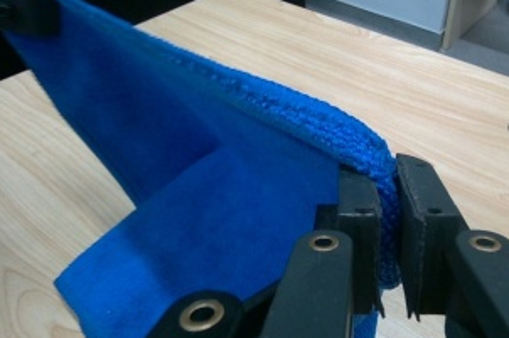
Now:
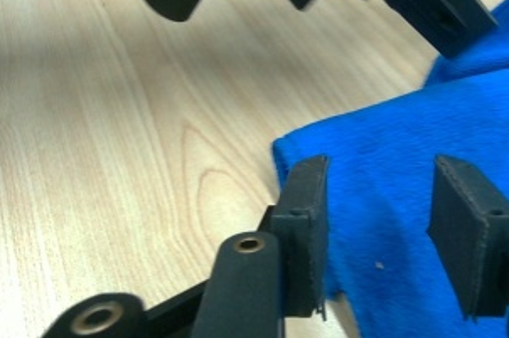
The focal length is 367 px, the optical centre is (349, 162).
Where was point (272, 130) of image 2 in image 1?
[68, 253]
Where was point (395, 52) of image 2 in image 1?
hidden
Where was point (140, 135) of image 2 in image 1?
out of view
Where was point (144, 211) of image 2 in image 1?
out of view
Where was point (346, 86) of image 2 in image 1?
[119, 209]
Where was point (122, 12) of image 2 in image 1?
out of view
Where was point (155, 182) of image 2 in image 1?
out of view
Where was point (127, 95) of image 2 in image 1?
out of view
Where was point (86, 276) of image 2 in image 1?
out of view
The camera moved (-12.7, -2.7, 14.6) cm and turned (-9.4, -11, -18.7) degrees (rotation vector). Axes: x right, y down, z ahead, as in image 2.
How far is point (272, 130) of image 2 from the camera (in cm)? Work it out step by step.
Match in image 1: (68, 253)
Lens distortion: small
With the camera's turn undone = (68, 253) rotated by (9.4, 11, 18.7) degrees = (164, 113)
Shift in x = 164 - 272 = -108 px
Pixels from centre = 164 - 349 = -185 px
Depth = (focal length × move right - pixels from centre × move ahead) / shift = (367 × (-12.7) - (-185) × 14.6) / (-108) = (-4660.9 - (-2701)) / (-108) = -1959.9 / (-108) = 18.1 cm
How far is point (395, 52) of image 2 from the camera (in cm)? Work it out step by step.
Match in image 1: hidden, so can't triangulate
Depth by eye ≈ 21.1 cm
